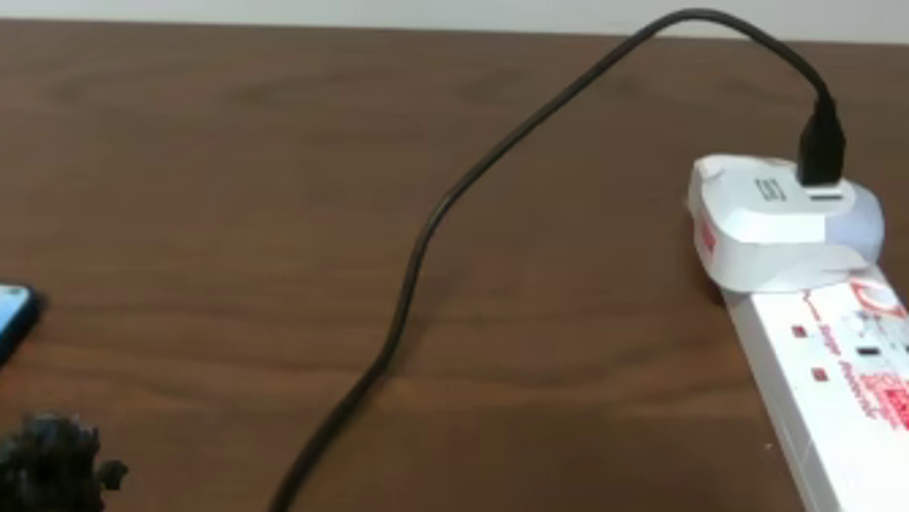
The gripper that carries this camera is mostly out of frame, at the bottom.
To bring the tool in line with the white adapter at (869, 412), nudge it right.
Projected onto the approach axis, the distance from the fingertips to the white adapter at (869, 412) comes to 16.3cm.
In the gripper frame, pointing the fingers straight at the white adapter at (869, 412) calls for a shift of 12.0cm right and 12.6cm down.
